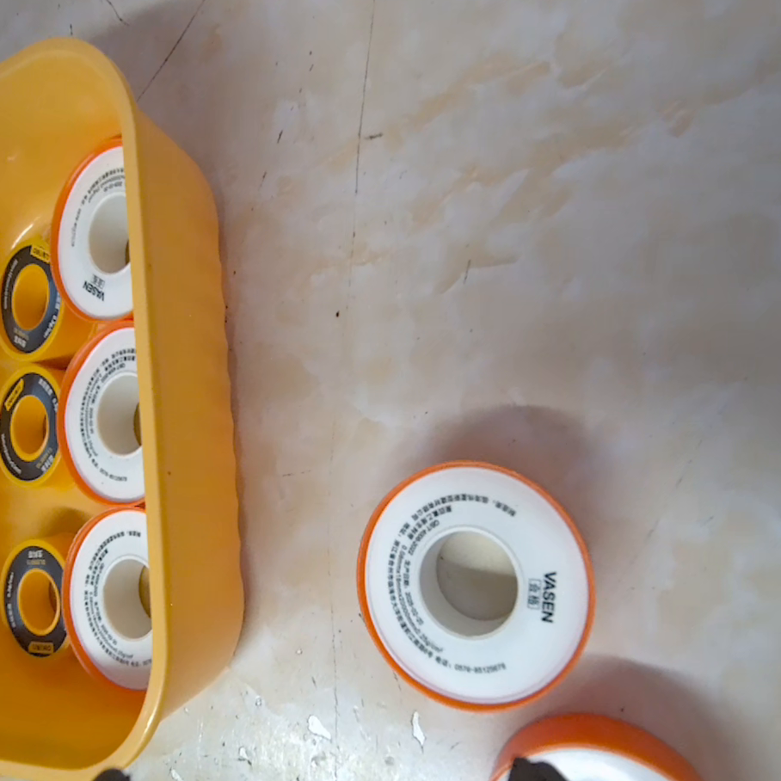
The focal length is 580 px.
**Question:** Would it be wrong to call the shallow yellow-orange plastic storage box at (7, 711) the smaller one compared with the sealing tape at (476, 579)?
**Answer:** Yes.

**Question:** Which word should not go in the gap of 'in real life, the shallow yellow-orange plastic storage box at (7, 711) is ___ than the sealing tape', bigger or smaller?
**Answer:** Smaller.

